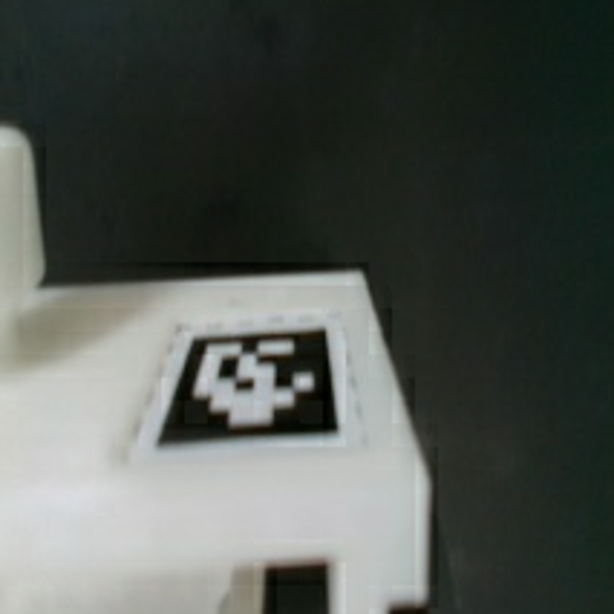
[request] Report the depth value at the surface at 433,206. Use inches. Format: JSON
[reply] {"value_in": 5.3}
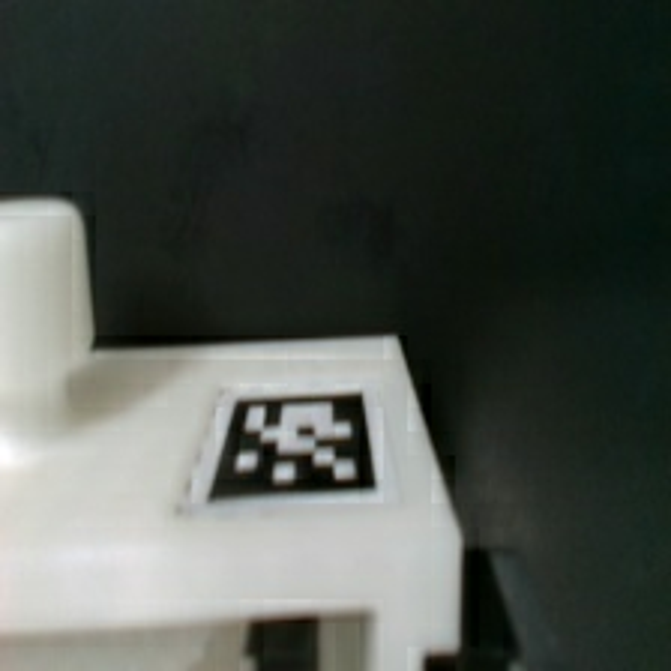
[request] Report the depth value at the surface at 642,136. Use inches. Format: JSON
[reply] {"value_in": 3.4}
